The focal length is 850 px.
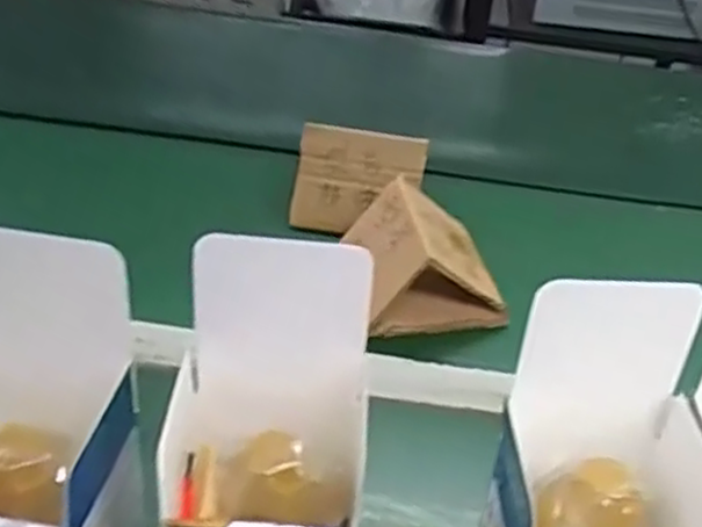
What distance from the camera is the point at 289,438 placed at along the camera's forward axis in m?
0.409

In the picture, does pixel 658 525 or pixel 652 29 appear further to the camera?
pixel 652 29

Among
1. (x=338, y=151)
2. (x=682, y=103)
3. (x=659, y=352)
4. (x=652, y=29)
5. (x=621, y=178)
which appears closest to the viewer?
(x=659, y=352)

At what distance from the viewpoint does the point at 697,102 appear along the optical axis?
94.6 cm

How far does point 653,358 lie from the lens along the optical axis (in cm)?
39.5

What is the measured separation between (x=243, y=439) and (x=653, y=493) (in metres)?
0.205

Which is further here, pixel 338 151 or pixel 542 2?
pixel 542 2

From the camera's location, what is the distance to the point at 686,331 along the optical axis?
38.7 cm

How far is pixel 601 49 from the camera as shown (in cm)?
222.4

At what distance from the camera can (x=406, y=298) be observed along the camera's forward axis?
0.602 meters

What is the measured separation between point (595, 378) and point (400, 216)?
258mm

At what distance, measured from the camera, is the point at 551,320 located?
1.243ft

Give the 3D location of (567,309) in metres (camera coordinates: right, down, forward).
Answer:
(0.097, 0.020, 0.378)

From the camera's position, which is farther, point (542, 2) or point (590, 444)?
point (542, 2)

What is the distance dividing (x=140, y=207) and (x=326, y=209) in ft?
1.637

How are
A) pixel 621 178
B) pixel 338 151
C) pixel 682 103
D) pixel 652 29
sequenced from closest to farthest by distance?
1. pixel 338 151
2. pixel 621 178
3. pixel 682 103
4. pixel 652 29

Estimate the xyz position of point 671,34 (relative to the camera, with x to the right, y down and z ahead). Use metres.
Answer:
(0.804, -0.576, 2.114)

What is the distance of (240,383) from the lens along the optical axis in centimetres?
41.2

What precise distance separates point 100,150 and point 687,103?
0.697 metres

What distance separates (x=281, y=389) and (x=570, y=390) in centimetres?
13.8

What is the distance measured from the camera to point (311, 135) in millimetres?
691

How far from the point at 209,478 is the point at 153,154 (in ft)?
2.441

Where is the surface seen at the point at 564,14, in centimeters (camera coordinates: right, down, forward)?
(55.0, -64.1, 218.0)
